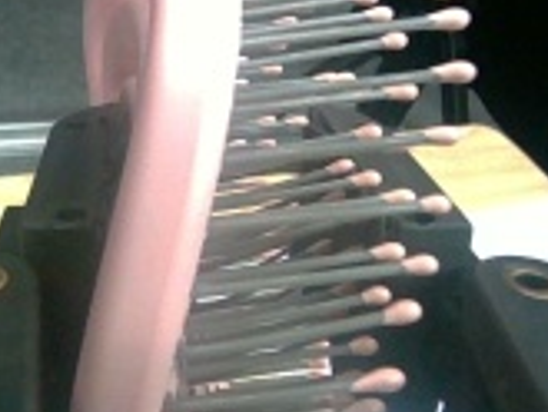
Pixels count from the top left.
Input: Point (154, 191) is less than 40 millimetres from camera, true? Reply YES or NO.
Output: NO.
Input: How much distance separates the camera from point (68, 21)? No need to be exact. Tell me briefly.
Output: About 1565 millimetres from the camera.
Input: Compute the depth of point (513, 387) in camera coordinates. No need to be exact. Answer in a sentence.
Output: That's 67 millimetres.
